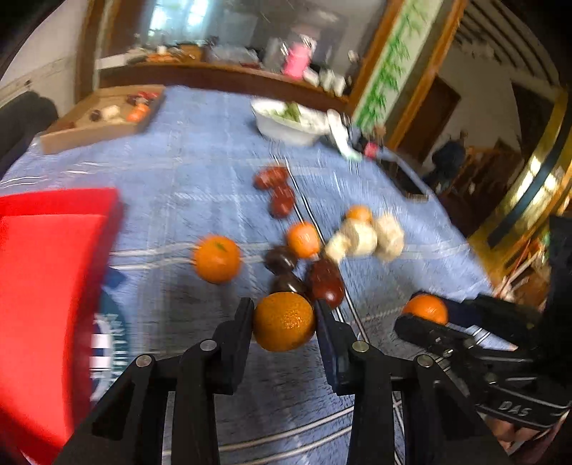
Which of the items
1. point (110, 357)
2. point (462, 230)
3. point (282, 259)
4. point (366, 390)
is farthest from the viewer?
point (462, 230)

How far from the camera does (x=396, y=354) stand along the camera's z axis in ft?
0.532

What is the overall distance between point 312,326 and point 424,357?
0.188 ft

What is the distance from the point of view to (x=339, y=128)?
0.420 m

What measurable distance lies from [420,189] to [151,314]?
524mm

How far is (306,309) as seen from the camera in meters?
0.107

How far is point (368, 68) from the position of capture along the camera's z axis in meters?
0.588

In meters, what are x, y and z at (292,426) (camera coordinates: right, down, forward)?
(0.006, 0.117, 0.106)

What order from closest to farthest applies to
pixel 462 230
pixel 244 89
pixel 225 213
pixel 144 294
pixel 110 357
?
pixel 110 357 < pixel 144 294 < pixel 225 213 < pixel 244 89 < pixel 462 230

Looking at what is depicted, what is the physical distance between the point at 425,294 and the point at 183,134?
0.383m

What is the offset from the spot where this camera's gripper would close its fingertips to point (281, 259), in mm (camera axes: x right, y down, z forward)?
(0, -25, 45)

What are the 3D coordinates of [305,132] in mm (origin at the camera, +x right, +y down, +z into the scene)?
(39, -194, 336)

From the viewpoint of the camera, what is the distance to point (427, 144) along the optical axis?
3346 millimetres

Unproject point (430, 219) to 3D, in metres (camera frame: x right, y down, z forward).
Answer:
(0.294, -0.053, 0.361)

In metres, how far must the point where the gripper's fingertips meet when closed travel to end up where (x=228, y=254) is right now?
0.053

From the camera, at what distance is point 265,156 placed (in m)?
0.313

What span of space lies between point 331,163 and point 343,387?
1.216 feet

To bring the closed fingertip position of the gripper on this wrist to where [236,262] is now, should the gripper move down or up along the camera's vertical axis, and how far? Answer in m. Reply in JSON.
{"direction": "up", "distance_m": 0.023}

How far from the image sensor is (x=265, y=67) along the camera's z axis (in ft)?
2.125

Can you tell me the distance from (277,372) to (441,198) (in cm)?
298.5

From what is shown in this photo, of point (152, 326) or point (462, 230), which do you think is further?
point (462, 230)

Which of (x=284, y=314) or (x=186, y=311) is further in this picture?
(x=186, y=311)

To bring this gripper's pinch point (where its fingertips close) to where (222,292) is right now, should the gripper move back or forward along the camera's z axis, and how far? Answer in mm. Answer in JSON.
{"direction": "forward", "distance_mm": 29}

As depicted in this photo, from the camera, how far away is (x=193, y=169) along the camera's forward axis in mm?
245

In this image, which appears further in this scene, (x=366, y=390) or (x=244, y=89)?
(x=244, y=89)

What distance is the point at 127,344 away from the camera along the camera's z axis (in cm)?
10.9

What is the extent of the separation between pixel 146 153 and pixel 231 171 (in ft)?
0.420
